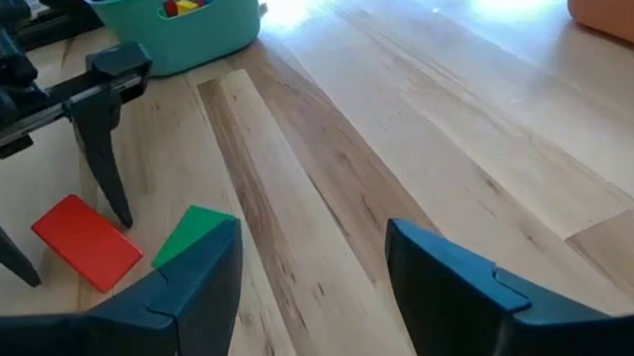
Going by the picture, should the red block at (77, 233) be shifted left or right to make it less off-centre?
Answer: Right
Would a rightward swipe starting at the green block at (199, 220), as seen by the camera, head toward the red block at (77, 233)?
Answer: No
